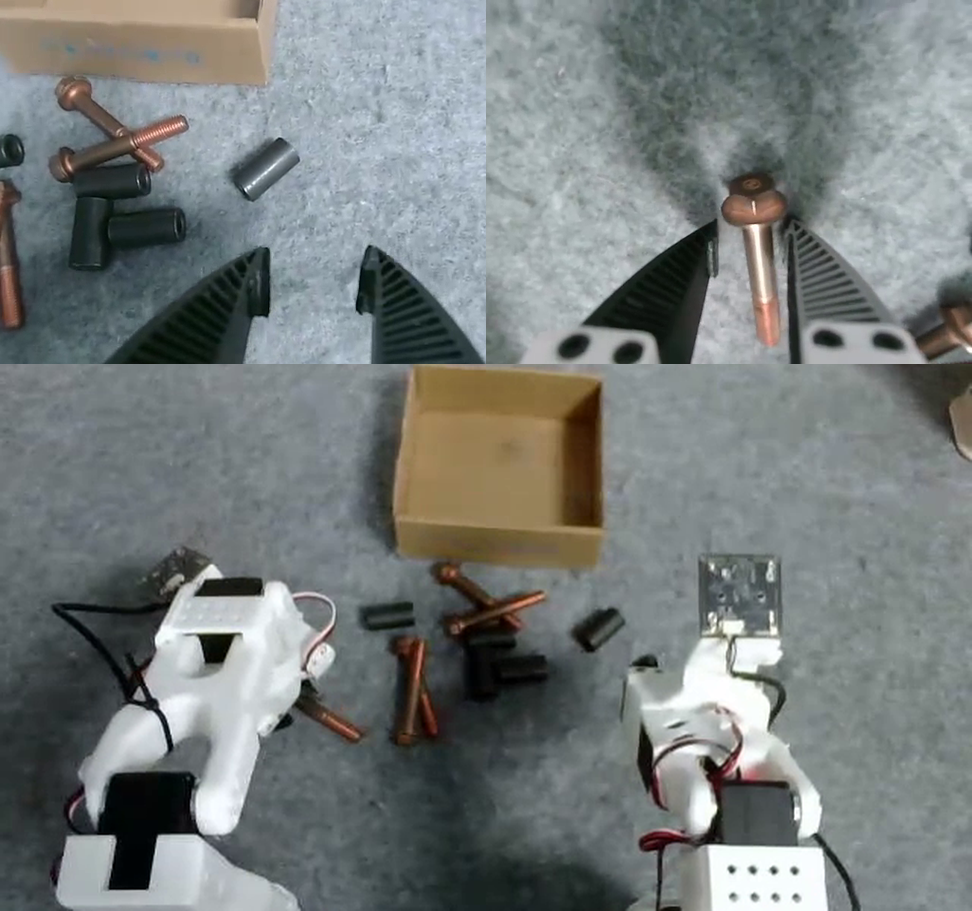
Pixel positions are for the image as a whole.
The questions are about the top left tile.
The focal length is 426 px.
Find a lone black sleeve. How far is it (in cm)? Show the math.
Pixel: (266, 168)
Edges: (240, 191), (292, 146)
Size in the image = √((292 - 240)² + (191 - 146)²) = 69 px
True size ≈ 3.6 cm
Distance = focal length × true size / size in the image = 426 × 3.6 / 69 = 22.2 cm
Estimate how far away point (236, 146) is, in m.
0.239
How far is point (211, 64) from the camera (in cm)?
23.3
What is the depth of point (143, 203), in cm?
22.9
